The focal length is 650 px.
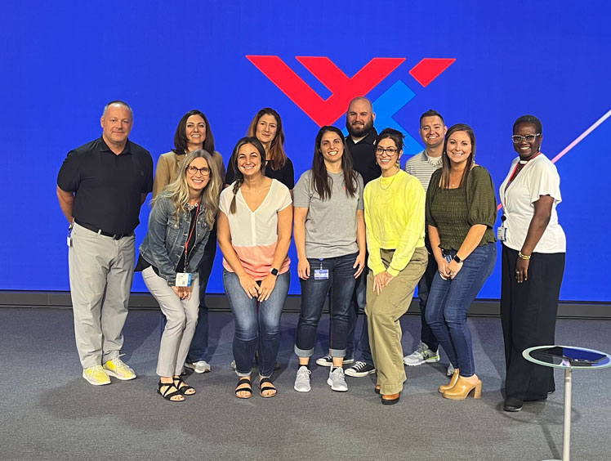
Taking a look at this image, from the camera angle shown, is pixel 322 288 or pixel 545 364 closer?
pixel 545 364

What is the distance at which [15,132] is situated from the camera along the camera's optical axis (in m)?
5.49

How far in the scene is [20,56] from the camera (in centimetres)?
541

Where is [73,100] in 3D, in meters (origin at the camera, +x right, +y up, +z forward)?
(-1.93, 1.09, 5.45)

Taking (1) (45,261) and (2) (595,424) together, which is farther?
(1) (45,261)

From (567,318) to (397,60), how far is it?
258 centimetres

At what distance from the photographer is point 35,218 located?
18.3 ft

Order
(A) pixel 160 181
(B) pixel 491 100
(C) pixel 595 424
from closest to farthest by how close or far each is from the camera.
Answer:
1. (C) pixel 595 424
2. (A) pixel 160 181
3. (B) pixel 491 100

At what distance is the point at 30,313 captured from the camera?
5367 millimetres

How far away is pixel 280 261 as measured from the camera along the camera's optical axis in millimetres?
3502

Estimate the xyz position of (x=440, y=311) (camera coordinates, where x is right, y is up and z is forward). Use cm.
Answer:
(72, -43, 351)

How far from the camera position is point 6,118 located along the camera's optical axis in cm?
548

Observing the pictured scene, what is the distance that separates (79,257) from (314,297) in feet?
4.36

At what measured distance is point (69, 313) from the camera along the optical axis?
5.38 meters

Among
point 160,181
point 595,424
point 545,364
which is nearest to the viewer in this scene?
point 545,364

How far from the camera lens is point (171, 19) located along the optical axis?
17.7ft

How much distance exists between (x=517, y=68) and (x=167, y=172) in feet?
10.3

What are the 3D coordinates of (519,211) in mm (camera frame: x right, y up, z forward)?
(1064, 95, 3250)

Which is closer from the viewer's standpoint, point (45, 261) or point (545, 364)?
point (545, 364)

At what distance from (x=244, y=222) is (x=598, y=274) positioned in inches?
137

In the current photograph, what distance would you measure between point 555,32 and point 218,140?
2.89m

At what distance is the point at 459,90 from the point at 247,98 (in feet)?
5.73

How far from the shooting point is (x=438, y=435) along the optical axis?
297 centimetres
